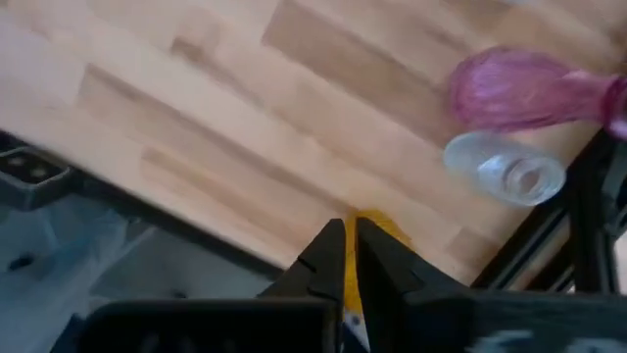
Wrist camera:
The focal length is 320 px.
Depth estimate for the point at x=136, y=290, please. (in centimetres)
33.8 cm
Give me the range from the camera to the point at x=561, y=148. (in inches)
11.7 in
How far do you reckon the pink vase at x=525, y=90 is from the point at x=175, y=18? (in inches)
10.7 in
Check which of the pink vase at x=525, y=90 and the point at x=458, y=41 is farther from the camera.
the point at x=458, y=41
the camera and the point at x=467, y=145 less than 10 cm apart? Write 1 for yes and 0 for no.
0
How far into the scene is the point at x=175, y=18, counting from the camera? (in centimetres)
25.9 cm
